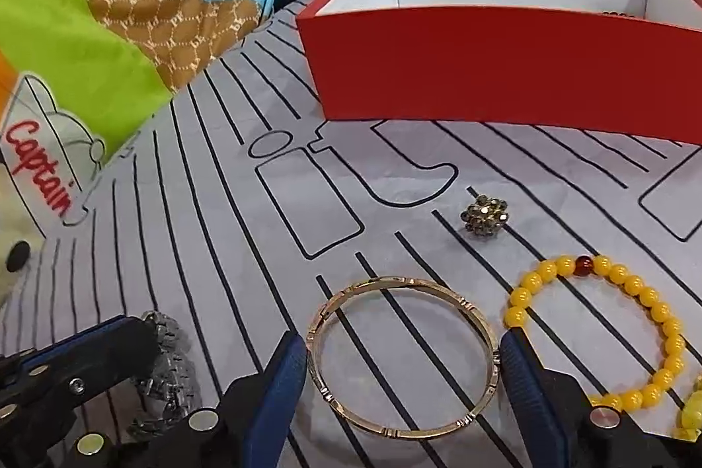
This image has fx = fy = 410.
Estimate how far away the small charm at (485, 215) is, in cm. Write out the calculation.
Physical size: about 1.7 cm
Edges: (470, 231), (502, 199)
Apparent size = sqrt((502 - 470)^2 + (231 - 199)^2) = 45 px
Depth = focal length * physical size / apparent size = 410 * 1.7 / 45 = 15.5 cm
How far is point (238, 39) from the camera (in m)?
0.379
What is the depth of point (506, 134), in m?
0.197
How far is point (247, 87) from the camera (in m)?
0.273
